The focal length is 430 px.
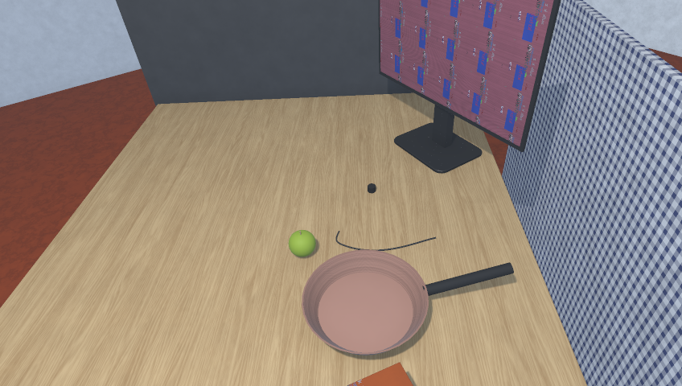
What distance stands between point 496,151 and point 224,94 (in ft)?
5.04

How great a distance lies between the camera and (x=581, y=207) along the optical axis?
43.71 inches

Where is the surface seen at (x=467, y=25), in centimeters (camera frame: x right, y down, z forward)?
(28.9, -38.3, 98.1)

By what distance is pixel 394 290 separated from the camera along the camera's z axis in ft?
2.86

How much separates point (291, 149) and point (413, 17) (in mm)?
508

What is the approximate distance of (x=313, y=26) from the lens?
140.7cm

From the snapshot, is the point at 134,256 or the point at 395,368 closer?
the point at 395,368

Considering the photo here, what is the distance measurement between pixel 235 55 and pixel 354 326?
1058 millimetres

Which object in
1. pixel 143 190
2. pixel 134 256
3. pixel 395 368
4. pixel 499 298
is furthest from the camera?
pixel 143 190

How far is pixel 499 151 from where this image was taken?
7.854ft

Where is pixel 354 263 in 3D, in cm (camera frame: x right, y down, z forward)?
(2.8, 14.9, 91.1)

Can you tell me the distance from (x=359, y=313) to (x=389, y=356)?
104 mm

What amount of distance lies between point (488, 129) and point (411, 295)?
0.47m

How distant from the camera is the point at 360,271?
0.92 meters

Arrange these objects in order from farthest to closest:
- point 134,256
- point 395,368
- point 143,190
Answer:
point 143,190, point 134,256, point 395,368

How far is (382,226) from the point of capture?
1.02 m

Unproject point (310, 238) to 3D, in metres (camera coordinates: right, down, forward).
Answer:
(-0.066, 0.100, 0.942)

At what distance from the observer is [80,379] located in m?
0.77

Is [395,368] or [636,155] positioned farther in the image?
[636,155]

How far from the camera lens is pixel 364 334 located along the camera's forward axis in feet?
2.63

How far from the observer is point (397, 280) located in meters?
0.89

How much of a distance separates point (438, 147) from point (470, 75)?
0.863 ft
